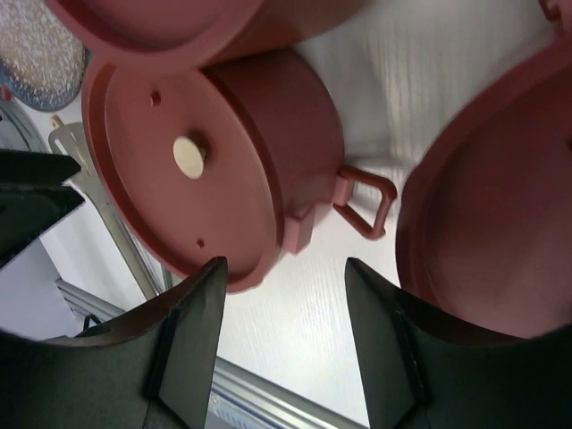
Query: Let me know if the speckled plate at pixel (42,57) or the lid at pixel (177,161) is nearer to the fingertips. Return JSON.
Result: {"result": "lid"}
